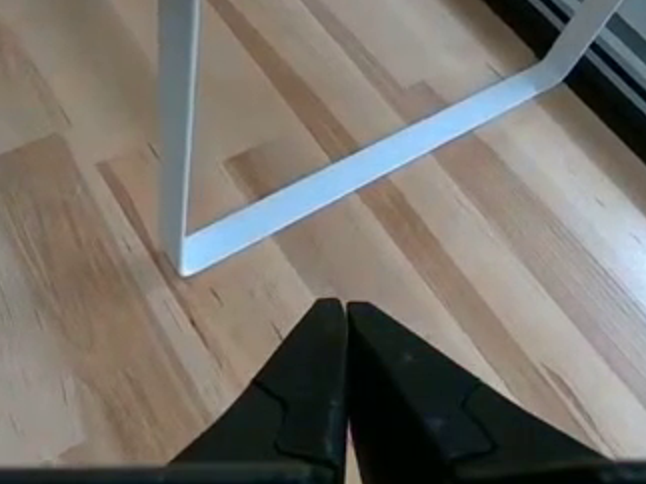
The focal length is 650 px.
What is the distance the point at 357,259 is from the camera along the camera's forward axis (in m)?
0.267

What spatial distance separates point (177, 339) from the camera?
0.776ft

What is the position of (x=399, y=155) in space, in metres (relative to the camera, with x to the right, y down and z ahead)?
(0.034, -0.040, 0.297)

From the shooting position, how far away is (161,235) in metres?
0.231

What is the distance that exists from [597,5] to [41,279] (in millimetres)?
274

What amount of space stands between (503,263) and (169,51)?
0.181m

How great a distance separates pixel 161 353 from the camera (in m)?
0.233

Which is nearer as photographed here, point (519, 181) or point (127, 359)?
point (127, 359)

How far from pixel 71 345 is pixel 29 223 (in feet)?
0.174

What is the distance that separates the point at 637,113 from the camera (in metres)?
0.319

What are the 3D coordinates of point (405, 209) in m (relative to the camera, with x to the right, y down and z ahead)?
(0.035, -0.015, 0.284)

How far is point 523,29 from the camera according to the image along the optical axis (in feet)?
1.142

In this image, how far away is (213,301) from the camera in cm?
24.6

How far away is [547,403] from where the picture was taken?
0.839ft

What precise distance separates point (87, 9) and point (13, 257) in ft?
0.437

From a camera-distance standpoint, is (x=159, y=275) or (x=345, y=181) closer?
(x=159, y=275)

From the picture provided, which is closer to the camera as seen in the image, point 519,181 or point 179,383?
point 179,383

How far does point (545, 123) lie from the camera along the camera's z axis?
32.5cm

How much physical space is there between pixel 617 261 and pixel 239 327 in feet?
0.563

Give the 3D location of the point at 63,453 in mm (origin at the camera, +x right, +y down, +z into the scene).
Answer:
(-86, 69, 211)

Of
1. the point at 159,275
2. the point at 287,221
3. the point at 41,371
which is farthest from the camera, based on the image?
the point at 287,221

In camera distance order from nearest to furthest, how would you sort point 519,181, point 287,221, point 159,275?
point 159,275
point 287,221
point 519,181
